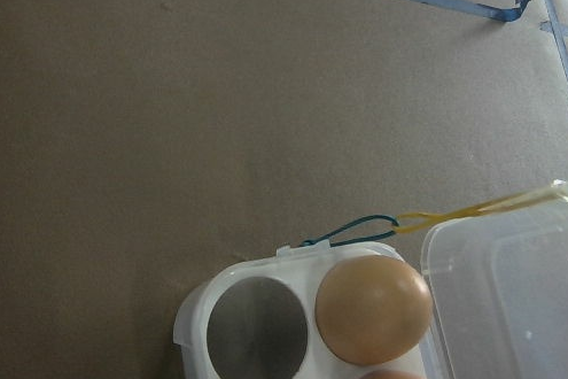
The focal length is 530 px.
(1) What's the minimum gripper opening that fits around the egg at (374, 308)? Report lengths in mm.
Solution: ~46 millimeters
